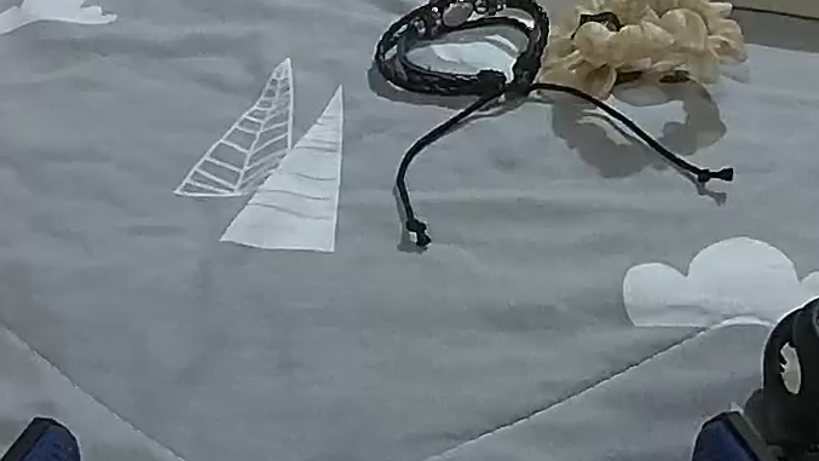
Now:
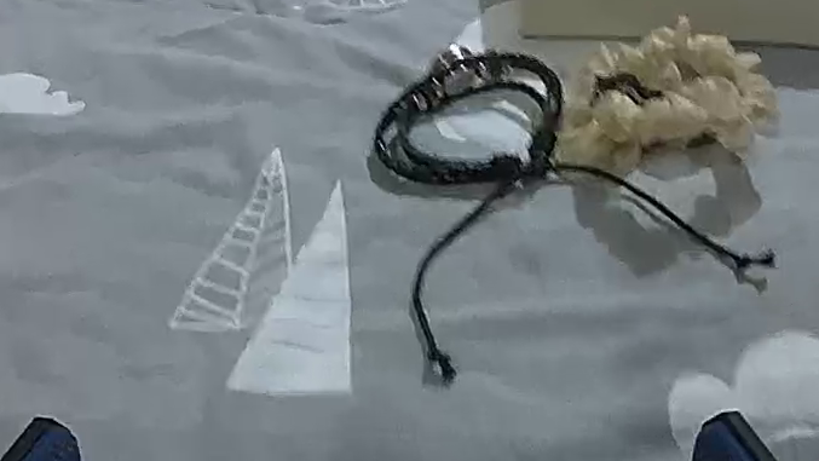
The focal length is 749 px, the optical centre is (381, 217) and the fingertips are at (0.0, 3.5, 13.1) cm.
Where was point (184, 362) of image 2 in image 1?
[185, 223]
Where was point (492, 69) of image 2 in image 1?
[488, 5]
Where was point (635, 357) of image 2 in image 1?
[597, 245]
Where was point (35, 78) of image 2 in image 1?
out of view
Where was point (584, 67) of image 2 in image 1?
[573, 10]
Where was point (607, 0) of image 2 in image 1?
out of view
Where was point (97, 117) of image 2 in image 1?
[127, 28]
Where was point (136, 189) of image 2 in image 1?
[156, 85]
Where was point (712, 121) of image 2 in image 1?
[679, 49]
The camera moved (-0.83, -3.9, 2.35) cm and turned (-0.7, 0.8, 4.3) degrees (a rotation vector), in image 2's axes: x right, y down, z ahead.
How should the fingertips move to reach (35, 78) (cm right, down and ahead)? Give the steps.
Match in image 1: out of view, so can't triangulate
Depth by eye ~ 31.7 cm
Right of the camera ~ -16.0 cm
Down from the camera ~ -6.5 cm
Offset = (right, down, depth) - fingertips = (-16.0, -6.5, 31.7) - (0.0, 3.5, 13.1) = (-16.0, -10.0, 18.6) cm
Would closing now pinch that exact spot? no
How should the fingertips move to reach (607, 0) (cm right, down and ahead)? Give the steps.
Match in image 1: out of view, so can't triangulate
Depth by eye ~ 28.8 cm
Right of the camera ~ 9.3 cm
Down from the camera ~ -8.9 cm
Offset = (right, down, depth) - fingertips = (9.3, -8.9, 28.8) - (0.0, 3.5, 13.1) = (9.3, -12.4, 15.7) cm
Would closing now pinch that exact spot? no
